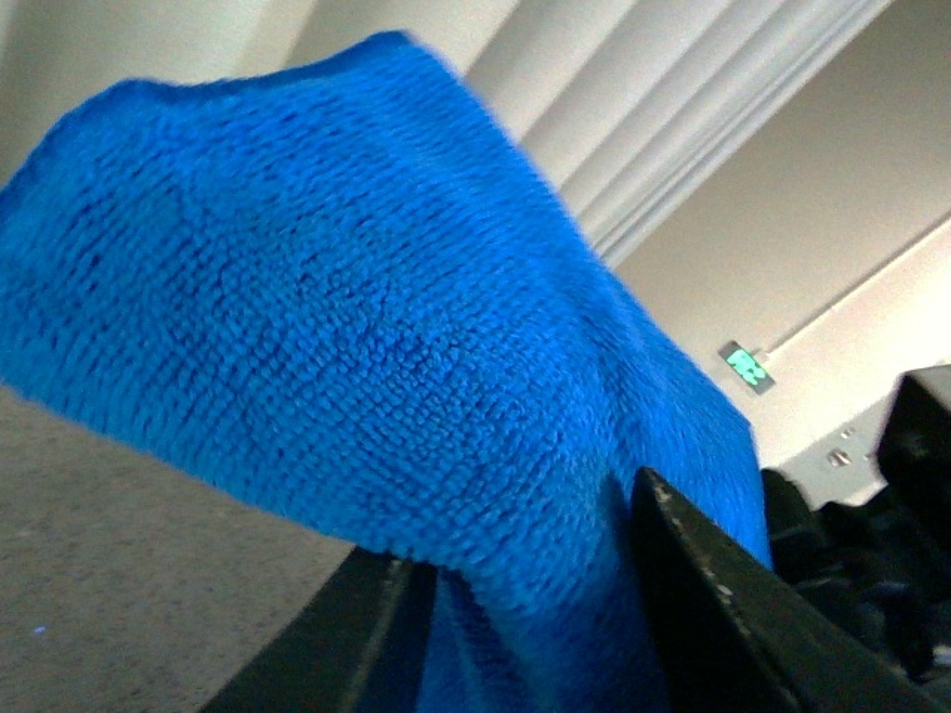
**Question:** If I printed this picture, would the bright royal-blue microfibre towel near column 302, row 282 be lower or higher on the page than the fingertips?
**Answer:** In the picture, the bright royal-blue microfibre towel near column 302, row 282 appears higher than the fingertips.

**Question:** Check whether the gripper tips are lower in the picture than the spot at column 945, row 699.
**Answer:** No.

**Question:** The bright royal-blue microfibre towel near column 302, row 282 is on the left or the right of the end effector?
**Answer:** From what I can see, left.

